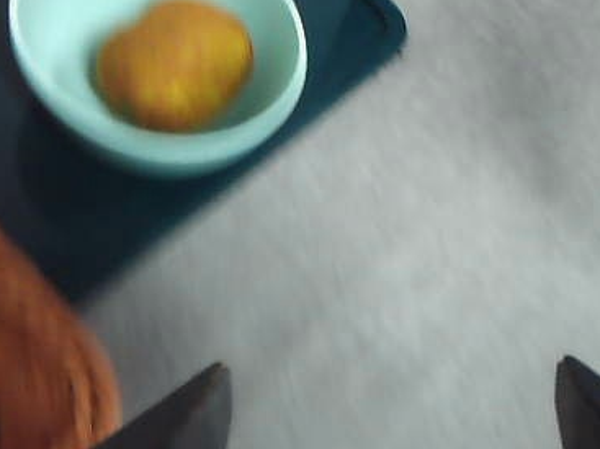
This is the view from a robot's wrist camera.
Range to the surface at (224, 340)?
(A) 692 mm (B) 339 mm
B

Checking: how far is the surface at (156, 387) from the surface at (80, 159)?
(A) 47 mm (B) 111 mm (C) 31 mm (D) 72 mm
B

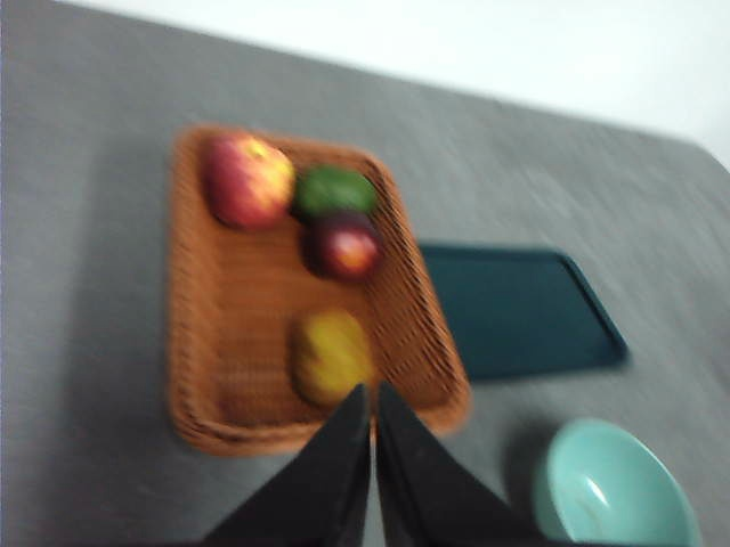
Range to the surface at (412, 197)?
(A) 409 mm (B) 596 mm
B

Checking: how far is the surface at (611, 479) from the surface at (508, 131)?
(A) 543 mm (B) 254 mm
A

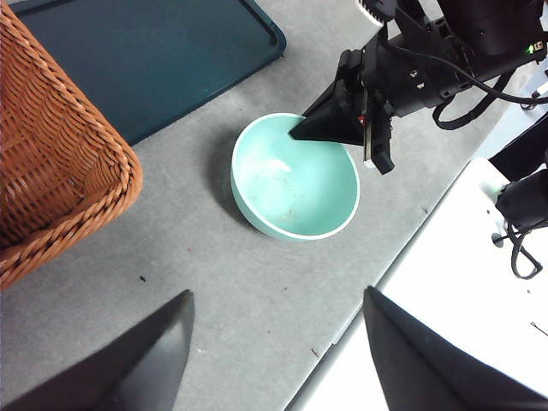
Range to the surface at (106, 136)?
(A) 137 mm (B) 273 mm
B

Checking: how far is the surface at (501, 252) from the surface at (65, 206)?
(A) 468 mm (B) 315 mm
A

